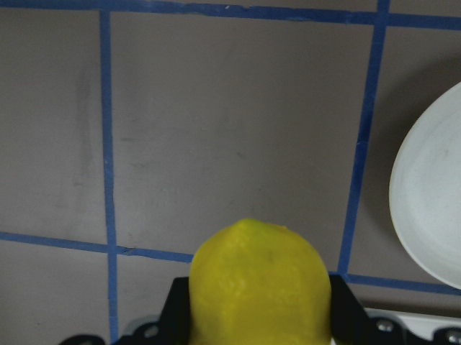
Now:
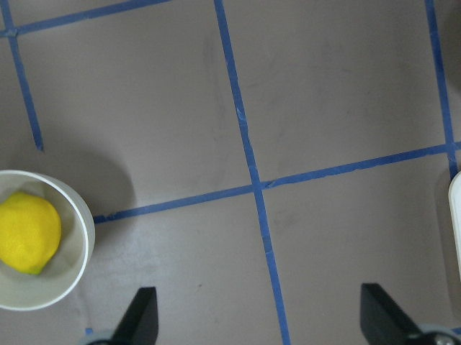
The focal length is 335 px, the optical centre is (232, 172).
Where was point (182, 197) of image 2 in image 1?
[31, 234]
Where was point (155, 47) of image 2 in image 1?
[23, 62]
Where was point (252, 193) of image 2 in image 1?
[105, 254]
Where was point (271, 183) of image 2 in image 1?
[128, 251]
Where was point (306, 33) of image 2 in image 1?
[203, 97]
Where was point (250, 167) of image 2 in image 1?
[108, 226]
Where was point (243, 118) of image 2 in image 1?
[110, 173]
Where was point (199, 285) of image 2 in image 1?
[37, 323]
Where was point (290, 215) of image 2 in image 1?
[142, 289]
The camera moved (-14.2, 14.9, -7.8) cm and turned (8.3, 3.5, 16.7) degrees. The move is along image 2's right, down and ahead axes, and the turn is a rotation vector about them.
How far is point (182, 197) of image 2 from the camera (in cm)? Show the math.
In image 1: (31, 234)
Lens distortion: small
With the camera's turn undone = (31, 234) rotated by (-8.3, -3.5, -16.7) degrees = (27, 354)
Disparity in y = 354 − 197 = 157 px
Pixels from centre = 354 − 172 = 182 px
Depth = (focal length × move down − pixels from centre × move ahead) / disparity = (335 × 14.9 − 182 × (-7.8)) / 157 = (4991.5 − (-1419.6)) / 157 = 6411.1 / 157 = 40.8 cm
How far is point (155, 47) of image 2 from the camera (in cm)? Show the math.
In image 1: (23, 62)
Lens distortion: small
With the camera's turn undone = (23, 62) rotated by (-8.3, -3.5, -16.7) degrees = (-18, 177)
Disparity in x = -18 − 155 = -173 px
Pixels from centre = -18 − 232 = -250 px
Depth = (focal length × move right − pixels from centre × move ahead) / disparity = (335 × (-14.2) − (-250) × (-7.8)) / (-173) = (-4757 − 1950) / (-173) = -6707 / (-173) = 38.8 cm
